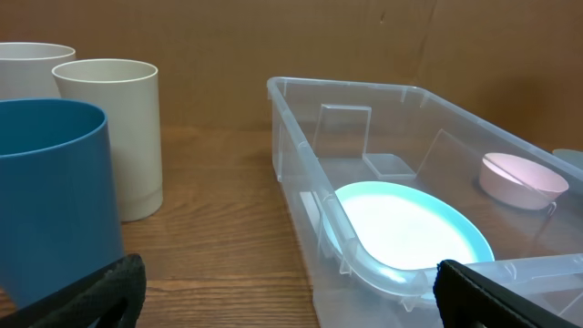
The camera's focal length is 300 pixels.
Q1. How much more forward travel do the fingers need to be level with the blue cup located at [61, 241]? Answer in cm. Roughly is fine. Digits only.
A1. 8

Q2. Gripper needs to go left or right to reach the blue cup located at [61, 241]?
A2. left

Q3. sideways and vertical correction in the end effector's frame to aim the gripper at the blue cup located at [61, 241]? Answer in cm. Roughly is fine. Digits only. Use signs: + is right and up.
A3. (-15, -6)

